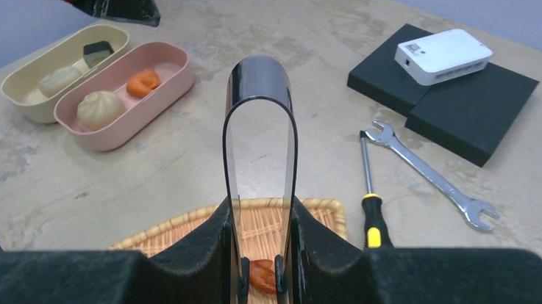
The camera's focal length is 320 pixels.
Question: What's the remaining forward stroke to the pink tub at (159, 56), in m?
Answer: 0.37 m

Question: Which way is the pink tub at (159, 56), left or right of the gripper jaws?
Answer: left

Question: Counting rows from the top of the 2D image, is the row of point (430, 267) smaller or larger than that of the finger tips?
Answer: larger

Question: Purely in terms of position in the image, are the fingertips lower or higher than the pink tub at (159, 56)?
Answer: lower

